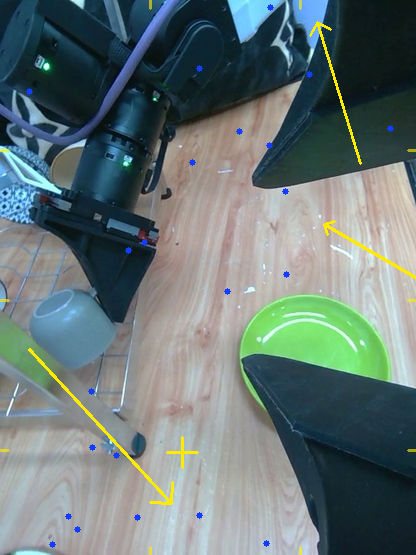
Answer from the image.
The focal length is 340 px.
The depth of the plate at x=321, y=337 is 374 millimeters.
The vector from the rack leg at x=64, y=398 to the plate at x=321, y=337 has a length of 271 millimeters.
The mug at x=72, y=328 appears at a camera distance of 288 millimeters.
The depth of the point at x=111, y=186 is 274 millimeters.
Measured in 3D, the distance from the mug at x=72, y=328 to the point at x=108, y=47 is 220 millimeters.
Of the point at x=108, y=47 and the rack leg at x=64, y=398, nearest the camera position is the rack leg at x=64, y=398.
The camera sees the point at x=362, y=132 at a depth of 87 millimeters.
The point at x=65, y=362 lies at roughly 293 millimeters from the camera.
